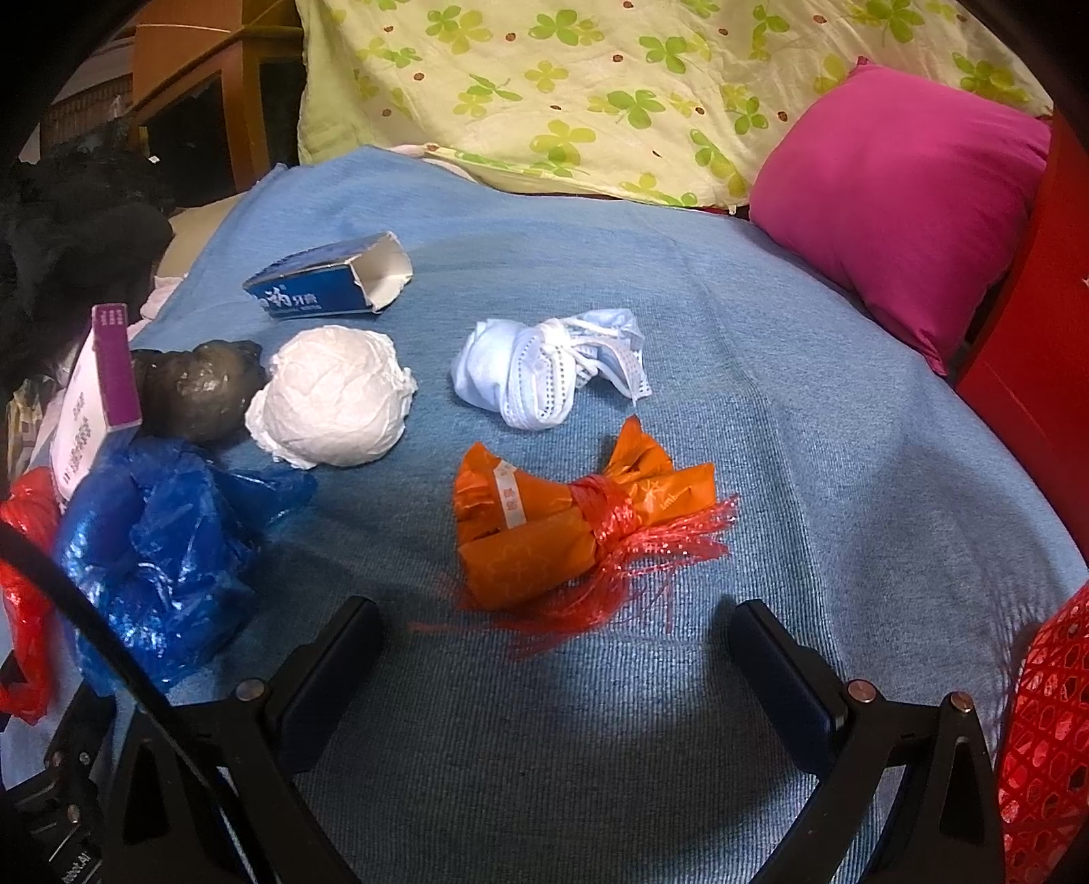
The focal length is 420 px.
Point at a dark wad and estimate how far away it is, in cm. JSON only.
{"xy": [198, 388], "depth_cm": 12.5}
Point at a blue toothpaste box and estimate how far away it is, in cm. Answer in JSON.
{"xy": [327, 279], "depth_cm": 17.5}
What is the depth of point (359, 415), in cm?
12.8
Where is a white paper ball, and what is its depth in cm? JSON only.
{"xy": [334, 402], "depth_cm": 12.4}
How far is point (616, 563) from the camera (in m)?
0.098
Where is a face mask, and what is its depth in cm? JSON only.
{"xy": [545, 375], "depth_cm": 13.8}
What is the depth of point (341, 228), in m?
0.335
